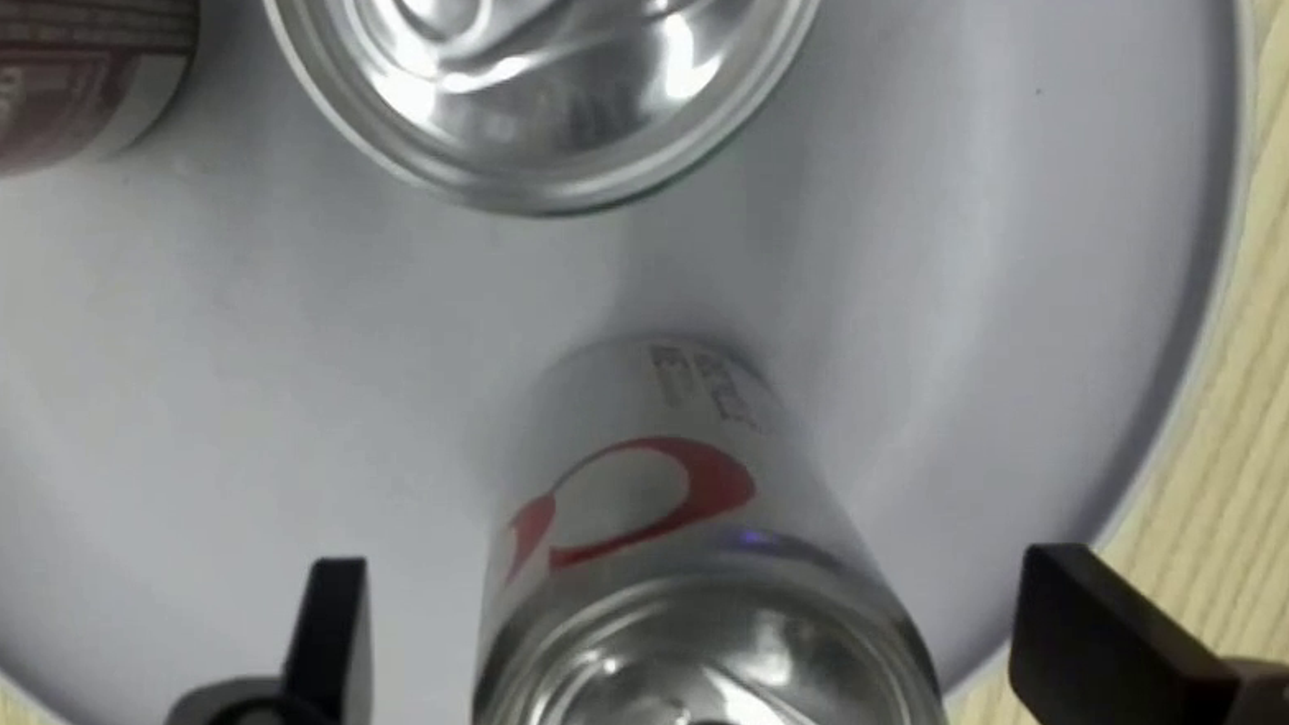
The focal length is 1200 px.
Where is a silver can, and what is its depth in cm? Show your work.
Position in the image: (541, 35)
Edges: (285, 49), (798, 49)
Size in pixels = 798 - 285 = 513 px
Actual size ≈ 4.9 cm
Depth = focal length × actual size / size in pixels = 1200 × 4.9 / 513 = 11.5 cm
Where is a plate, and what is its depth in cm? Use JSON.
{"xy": [161, 359], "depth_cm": 23.6}
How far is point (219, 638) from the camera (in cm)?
25.3
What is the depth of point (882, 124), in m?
0.213
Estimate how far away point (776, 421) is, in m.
0.192
